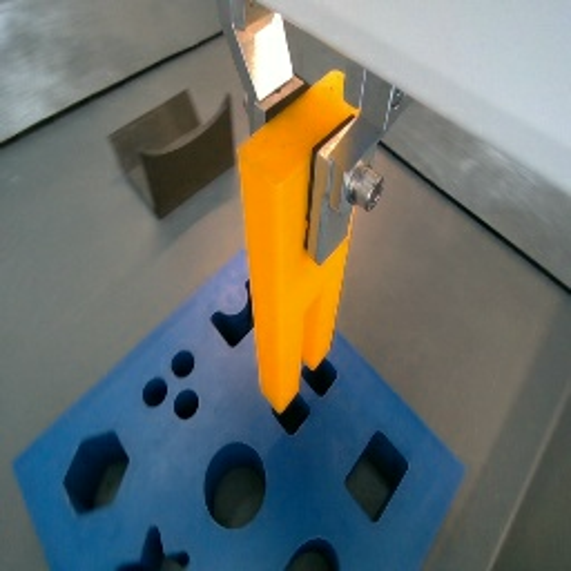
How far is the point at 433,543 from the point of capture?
0.27 metres

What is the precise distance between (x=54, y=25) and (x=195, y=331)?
0.42 metres

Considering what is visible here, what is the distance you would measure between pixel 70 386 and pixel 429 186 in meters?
0.45

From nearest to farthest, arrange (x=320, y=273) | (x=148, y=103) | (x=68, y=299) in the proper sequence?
1. (x=320, y=273)
2. (x=68, y=299)
3. (x=148, y=103)

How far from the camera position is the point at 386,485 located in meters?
0.29

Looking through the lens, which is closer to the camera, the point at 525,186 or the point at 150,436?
the point at 150,436

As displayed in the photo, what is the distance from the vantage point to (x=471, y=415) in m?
0.32

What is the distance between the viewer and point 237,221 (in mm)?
419

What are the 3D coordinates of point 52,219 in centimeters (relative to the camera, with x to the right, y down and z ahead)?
(-27.2, -6.2, 41.6)

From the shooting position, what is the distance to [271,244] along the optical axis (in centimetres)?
12.7

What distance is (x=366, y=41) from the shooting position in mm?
75

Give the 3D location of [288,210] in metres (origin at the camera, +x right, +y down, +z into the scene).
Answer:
(0.003, -0.020, 0.119)

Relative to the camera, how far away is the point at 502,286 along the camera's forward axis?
0.38m

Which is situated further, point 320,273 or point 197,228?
point 197,228

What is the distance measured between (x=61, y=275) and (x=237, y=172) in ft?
0.74

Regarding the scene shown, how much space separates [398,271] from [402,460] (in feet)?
0.59

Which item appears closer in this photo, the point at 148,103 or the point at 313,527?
the point at 313,527

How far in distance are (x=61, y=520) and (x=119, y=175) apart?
0.33m

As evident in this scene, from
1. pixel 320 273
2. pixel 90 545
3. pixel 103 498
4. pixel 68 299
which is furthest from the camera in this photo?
pixel 68 299

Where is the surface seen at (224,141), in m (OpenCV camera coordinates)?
(-0.068, -0.136, 0.432)

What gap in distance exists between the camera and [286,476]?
0.24 meters

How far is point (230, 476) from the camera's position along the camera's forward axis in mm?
286

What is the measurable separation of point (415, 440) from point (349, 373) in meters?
0.06
